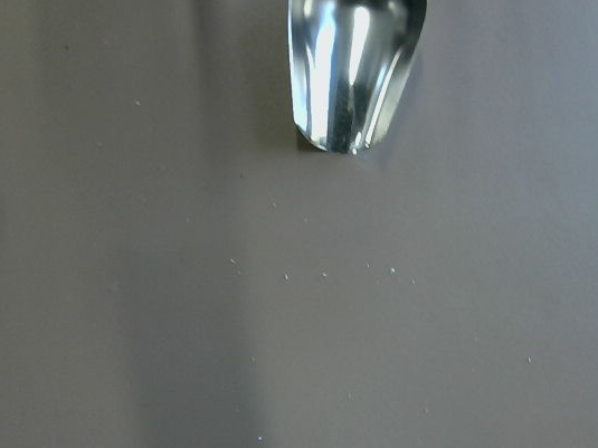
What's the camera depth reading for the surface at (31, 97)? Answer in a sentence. It's about 404 mm away.
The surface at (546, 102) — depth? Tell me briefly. 391 mm.
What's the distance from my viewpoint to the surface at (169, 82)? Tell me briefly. Maybe 402 mm.
